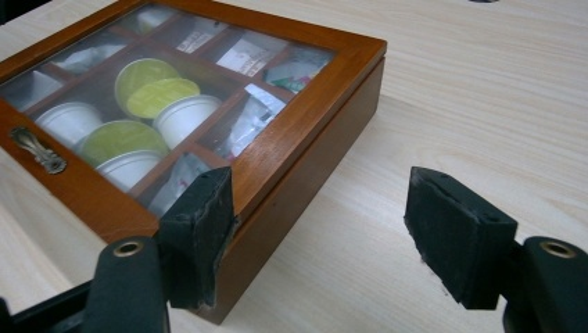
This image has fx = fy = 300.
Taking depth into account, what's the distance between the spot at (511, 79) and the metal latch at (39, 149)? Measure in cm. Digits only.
34.6

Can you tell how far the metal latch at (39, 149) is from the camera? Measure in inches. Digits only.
6.5

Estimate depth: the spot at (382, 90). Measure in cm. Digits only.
26.5

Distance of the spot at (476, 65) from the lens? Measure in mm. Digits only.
271

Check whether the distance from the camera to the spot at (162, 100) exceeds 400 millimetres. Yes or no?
No

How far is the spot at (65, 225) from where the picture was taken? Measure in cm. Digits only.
21.5

